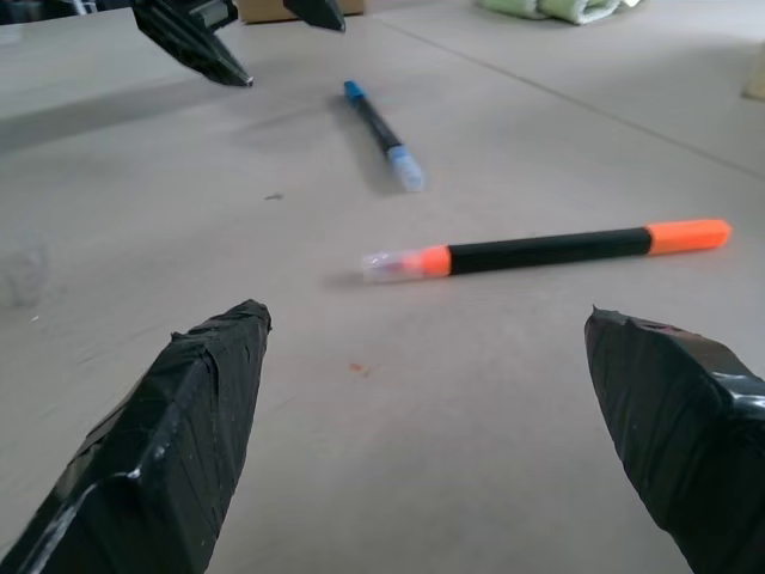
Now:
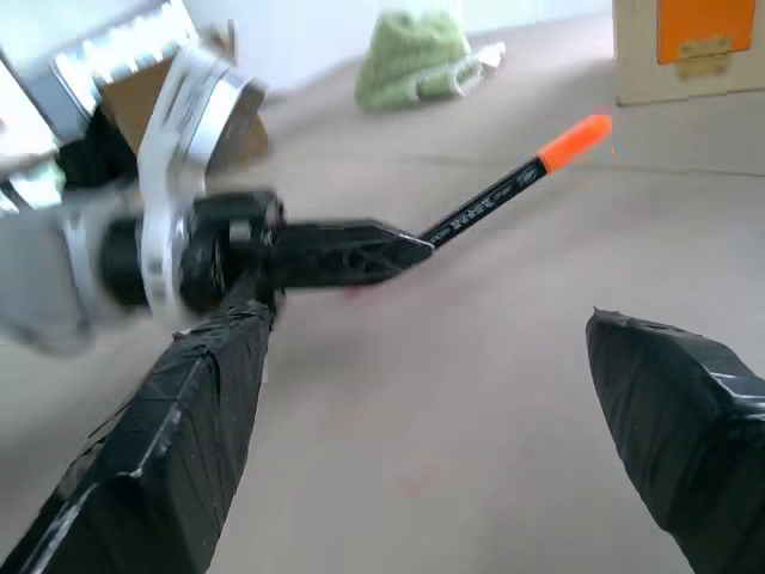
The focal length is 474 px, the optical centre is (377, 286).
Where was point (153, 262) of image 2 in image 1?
moved
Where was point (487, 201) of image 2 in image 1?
moved
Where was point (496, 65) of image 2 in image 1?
[632, 5]
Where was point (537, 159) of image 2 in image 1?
moved
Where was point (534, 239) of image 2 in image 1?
[586, 188]
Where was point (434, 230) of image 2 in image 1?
moved
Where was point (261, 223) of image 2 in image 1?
moved
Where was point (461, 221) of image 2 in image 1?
moved
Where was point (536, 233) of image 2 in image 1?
[590, 182]
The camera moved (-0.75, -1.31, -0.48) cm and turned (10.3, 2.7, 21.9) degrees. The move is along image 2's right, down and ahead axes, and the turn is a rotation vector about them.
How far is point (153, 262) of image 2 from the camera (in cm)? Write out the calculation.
Match in image 1: it moved, so can't triangulate
Depth by eye ≈ 17.8 cm
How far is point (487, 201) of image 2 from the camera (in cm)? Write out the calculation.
Match in image 1: it moved, so can't triangulate
Depth by eye ≈ 21.0 cm
